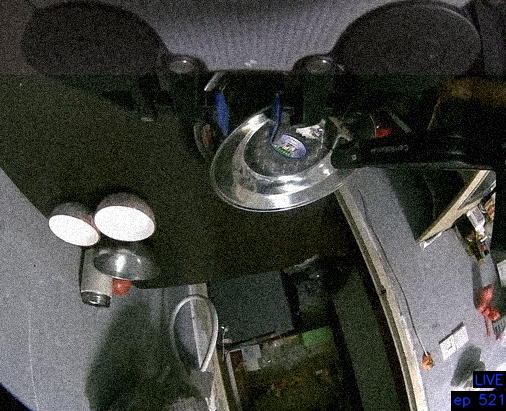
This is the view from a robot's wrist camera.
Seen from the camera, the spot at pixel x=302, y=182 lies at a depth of 229mm.
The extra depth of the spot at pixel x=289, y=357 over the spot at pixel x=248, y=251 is 1042mm.
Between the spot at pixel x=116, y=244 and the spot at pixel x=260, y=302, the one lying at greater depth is the spot at pixel x=260, y=302.
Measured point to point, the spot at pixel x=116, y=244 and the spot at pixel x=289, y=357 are 1838mm apart.
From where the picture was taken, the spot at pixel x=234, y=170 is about 189mm away.
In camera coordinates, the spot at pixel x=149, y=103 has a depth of 77mm.
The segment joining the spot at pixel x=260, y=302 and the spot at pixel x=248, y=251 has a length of 736mm.
